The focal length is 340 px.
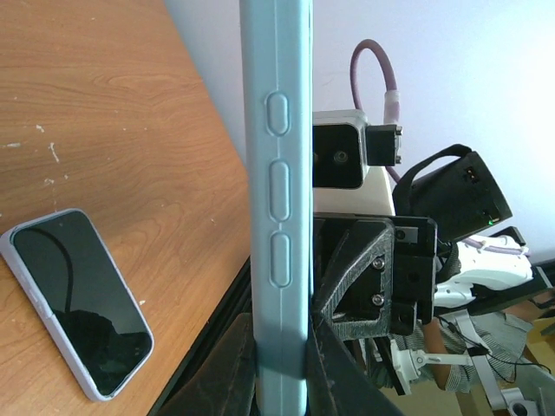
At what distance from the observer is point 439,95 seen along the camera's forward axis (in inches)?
25.50

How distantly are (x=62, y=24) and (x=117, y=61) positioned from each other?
0.251ft

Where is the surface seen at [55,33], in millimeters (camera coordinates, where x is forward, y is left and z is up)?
(365, 239, 191)

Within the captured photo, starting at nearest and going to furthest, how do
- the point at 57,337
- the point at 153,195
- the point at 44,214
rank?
the point at 57,337
the point at 44,214
the point at 153,195

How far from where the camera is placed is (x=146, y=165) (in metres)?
0.429

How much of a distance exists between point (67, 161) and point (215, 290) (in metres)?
0.246

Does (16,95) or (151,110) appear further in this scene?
(151,110)

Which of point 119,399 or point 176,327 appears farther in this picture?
point 176,327

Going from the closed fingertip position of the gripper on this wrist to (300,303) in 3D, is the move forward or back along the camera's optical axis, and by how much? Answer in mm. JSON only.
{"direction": "back", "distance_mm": 26}

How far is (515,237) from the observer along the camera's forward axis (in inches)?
18.10

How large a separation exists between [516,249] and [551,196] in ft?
1.069

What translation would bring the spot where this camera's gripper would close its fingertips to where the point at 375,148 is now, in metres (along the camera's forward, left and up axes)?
(0.098, -0.056, 0.069)

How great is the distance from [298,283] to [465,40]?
0.716m

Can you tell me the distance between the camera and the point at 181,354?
0.367 m

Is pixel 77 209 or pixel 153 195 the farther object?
pixel 153 195

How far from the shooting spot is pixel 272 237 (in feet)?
0.215

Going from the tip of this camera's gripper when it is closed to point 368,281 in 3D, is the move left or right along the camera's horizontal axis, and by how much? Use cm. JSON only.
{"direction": "right", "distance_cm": 5.0}

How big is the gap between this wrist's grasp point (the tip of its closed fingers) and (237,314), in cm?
41.1

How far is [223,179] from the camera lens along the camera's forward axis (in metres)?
0.616

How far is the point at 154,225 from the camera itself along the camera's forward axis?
1.320 feet

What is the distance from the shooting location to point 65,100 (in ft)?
1.129

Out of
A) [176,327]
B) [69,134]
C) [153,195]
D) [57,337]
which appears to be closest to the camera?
[57,337]

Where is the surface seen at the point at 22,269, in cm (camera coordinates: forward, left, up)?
(23.9, 18.0, -4.3)

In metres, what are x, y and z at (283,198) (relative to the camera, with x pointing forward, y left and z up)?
(0.063, -0.002, 0.002)

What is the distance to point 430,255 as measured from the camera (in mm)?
199

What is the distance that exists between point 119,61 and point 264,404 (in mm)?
493

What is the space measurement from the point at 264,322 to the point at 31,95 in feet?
1.151
